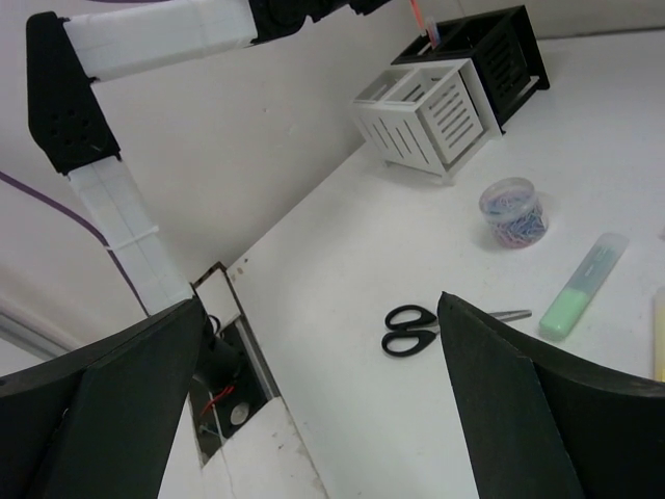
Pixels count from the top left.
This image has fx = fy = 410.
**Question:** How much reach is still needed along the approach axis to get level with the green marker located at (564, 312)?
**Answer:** 0.107 m.

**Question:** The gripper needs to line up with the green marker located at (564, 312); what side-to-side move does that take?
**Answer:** Right by 0.208 m.

